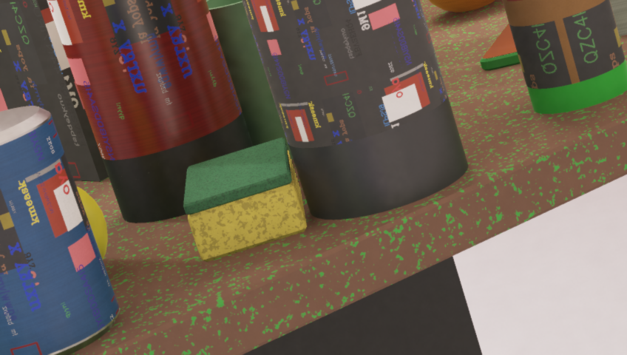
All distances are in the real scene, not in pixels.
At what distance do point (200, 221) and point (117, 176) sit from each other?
142 mm

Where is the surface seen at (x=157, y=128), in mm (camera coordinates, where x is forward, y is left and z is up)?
(990, 89, 28)

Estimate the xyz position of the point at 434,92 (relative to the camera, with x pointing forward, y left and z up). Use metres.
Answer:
(0.888, -0.062, 0.043)

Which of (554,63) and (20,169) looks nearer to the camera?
(20,169)

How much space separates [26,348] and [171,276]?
0.11 metres

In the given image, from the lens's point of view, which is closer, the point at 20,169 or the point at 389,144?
the point at 20,169

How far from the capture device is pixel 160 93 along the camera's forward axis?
0.98 meters

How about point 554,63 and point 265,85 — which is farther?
point 265,85

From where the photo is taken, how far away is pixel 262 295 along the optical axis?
0.83m

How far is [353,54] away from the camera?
2.827 feet

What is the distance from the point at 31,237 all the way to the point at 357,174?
17.6 cm

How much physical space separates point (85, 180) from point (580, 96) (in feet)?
1.23

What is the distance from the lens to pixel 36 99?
1.18 meters

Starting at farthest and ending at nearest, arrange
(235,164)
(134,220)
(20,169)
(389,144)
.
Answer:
(134,220) → (235,164) → (389,144) → (20,169)

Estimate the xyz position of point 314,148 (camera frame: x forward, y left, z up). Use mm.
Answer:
(885, -1, 15)

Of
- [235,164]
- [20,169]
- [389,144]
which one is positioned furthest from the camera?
[235,164]

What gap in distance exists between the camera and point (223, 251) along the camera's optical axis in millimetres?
890

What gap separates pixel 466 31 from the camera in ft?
4.18

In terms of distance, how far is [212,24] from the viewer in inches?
40.01

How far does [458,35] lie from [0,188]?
1.816 ft

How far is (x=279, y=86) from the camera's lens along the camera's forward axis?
2.911 feet

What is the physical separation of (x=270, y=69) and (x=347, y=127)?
0.05m

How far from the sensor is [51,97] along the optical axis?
116.6 cm
